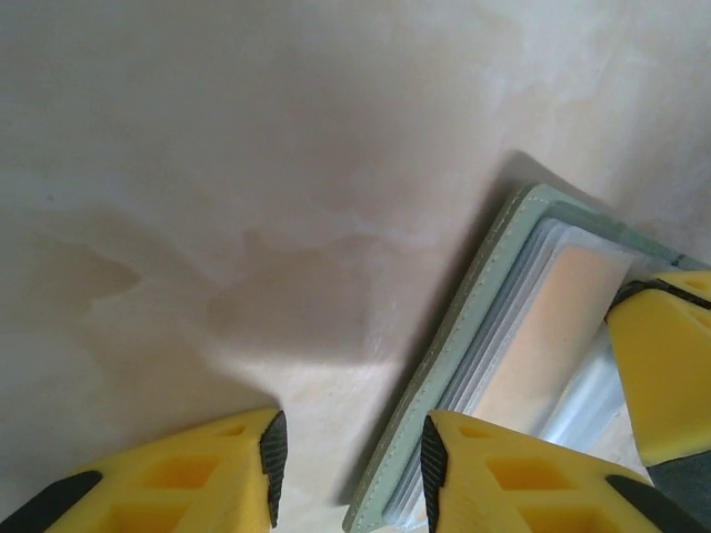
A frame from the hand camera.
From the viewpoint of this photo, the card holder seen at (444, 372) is 4 inches away.
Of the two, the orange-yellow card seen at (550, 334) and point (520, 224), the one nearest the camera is point (520, 224).
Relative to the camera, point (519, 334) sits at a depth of 5 inches.
